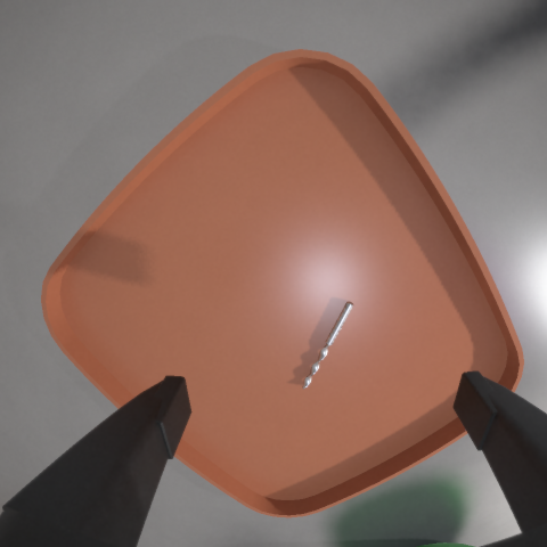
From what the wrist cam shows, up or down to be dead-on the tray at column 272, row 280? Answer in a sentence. As shown by the wrist cam, the gripper reaches the tray in aim by moving up.
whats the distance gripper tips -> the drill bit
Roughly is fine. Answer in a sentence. Measured from the fingertips, the drill bit is 2 inches away.
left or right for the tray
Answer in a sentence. Relative to my fingers, the tray is on my left.
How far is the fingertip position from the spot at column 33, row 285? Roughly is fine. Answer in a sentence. Distance from the claw tips to the spot at column 33, row 285 is estimated at 7 inches.
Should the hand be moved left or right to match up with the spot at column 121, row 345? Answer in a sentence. To bring the tool in line with the spot at column 121, row 345, nudge it left.
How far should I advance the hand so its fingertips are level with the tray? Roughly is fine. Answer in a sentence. Along the tool axis, the tray sits beyond the tool tip by 2 inches.
